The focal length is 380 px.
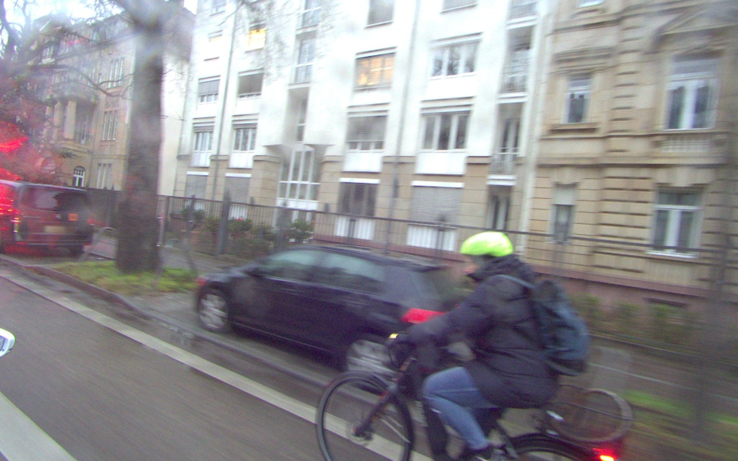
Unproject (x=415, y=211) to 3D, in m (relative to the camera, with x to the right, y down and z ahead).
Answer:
(1.85, -1.19, 15.78)

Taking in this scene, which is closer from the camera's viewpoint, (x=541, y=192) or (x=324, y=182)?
(x=541, y=192)

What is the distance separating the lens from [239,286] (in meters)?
5.18

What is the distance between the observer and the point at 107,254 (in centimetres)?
1159

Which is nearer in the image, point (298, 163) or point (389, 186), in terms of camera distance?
point (389, 186)

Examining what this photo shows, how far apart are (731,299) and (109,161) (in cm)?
3548

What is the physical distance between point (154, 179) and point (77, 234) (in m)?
4.67

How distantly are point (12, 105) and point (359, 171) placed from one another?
24517 millimetres

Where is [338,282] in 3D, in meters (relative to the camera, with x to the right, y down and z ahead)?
(-0.42, 0.51, 4.85)

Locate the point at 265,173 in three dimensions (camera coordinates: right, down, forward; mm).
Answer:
(-5695, -3502, 20453)

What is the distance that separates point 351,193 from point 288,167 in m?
6.28

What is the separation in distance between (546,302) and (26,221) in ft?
40.6

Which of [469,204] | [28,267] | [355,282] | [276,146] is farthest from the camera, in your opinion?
[276,146]

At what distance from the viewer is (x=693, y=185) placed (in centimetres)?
1107

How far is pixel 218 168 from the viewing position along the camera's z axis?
22426 millimetres

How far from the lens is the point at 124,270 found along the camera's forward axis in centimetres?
759

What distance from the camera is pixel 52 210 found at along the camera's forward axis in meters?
10.0

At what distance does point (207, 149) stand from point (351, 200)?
448 inches

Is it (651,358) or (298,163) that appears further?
(298,163)

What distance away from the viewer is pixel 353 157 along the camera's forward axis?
17.7m

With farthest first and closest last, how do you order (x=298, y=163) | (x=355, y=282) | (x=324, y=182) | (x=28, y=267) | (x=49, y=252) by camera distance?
(x=298, y=163) → (x=324, y=182) → (x=49, y=252) → (x=28, y=267) → (x=355, y=282)

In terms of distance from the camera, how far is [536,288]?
1.90m

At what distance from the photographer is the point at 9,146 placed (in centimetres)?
2593
